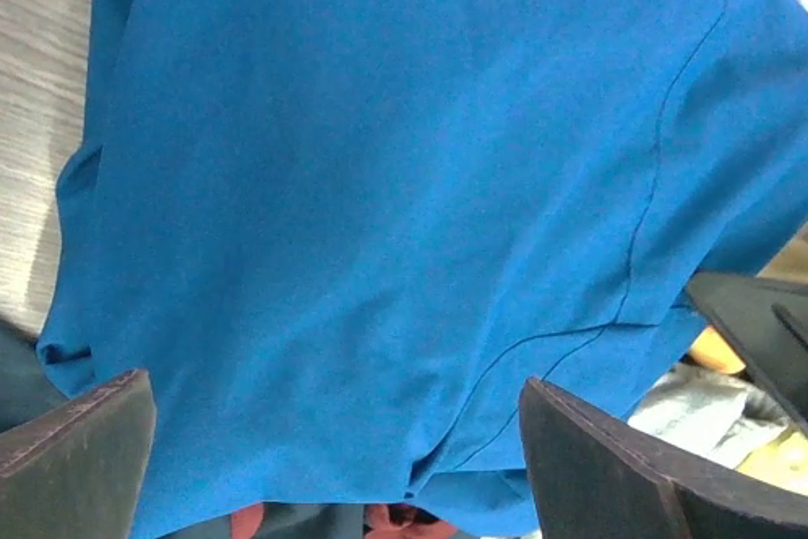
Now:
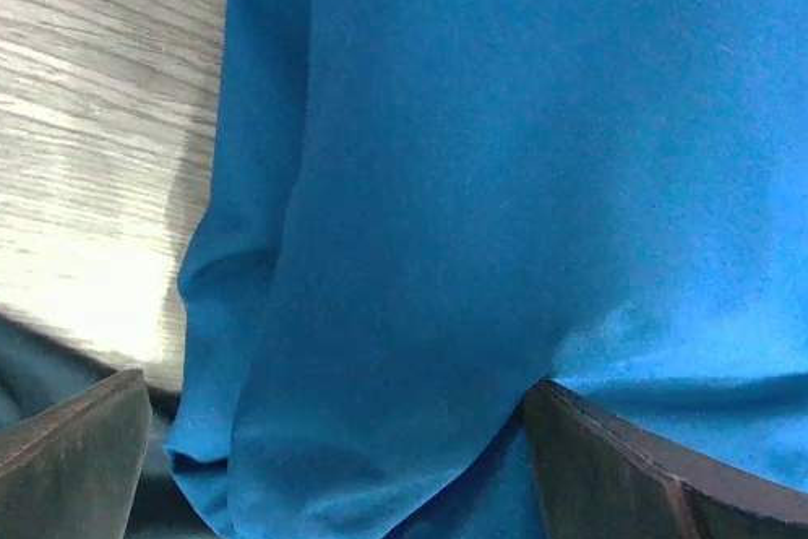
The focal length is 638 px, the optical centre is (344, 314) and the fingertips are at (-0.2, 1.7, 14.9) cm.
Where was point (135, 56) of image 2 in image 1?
[13, 34]
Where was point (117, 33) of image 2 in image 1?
[0, 17]
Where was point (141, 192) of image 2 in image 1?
[17, 141]
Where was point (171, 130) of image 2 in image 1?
[40, 92]
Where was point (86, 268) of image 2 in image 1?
out of view
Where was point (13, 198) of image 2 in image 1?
out of view
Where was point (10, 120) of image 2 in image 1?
out of view
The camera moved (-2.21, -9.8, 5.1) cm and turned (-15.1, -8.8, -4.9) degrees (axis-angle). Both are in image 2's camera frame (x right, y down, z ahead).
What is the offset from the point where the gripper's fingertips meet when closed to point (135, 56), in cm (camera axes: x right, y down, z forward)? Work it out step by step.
Same point in image 1: (13, 34)
Lens distortion: small
Corrected for the turn = (13, 34) rotated by (15.1, 8.8, 4.9) degrees = (119, -197)
Parallax in y = -197 - 56 = -253 px
Pixels from centre = -197 - 314 = -511 px
Depth = (focal length × move down - pixels from centre × move ahead) / parallax = (638 × (-9.8) - (-511) × 5.1) / (-253) = (-6252.4 - (-2606.1)) / (-253) = -3646.3 / (-253) = 14.4 cm
Right of the camera = (x - centre x) × depth / focal length = (135 - 344) × 14.4 / 638 = -4.7 cm
Down from the camera = (y - centre y) × depth / focal length = (56 - 314) × 14.4 / 638 = -5.8 cm
Offset = (right, down, depth) - fingertips = (-4.7, -5.8, 14.4) - (-0.2, 1.7, 14.9) = (-4.5, -7.5, -0.5) cm
Between the fingers? no
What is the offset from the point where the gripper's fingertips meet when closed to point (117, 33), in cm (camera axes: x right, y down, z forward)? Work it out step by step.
Same point in image 1: (0, 17)
Lens distortion: small
Corrected for the turn = (0, 17) rotated by (15.1, 8.8, 4.9) degrees = (105, -219)
Parallax in y = -219 - 33 = -252 px
Pixels from centre = -219 - 314 = -533 px
Depth = (focal length × move down - pixels from centre × move ahead) / parallax = (638 × (-9.8) - (-533) × 5.1) / (-252) = (-6252.4 - (-2718.3)) / (-252) = -3534.1 / (-252) = 14.0 cm
Right of the camera = (x - centre x) × depth / focal length = (117 - 344) × 14.0 / 638 = -5.0 cm
Down from the camera = (y - centre y) × depth / focal length = (33 - 314) × 14.0 / 638 = -6.2 cm
Offset = (right, down, depth) - fingertips = (-5.0, -6.2, 14.0) - (-0.2, 1.7, 14.9) = (-4.8, -7.9, -0.9) cm
Between the fingers? no
